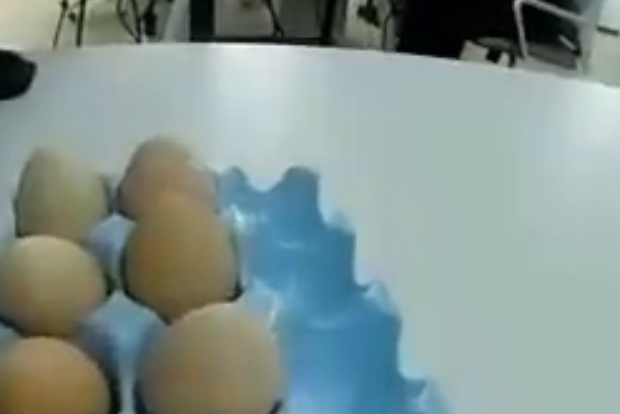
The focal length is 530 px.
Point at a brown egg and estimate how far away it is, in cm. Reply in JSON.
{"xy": [212, 377], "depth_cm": 13.8}
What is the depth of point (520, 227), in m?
0.290
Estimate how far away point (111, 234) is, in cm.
20.1
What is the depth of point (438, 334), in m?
0.220
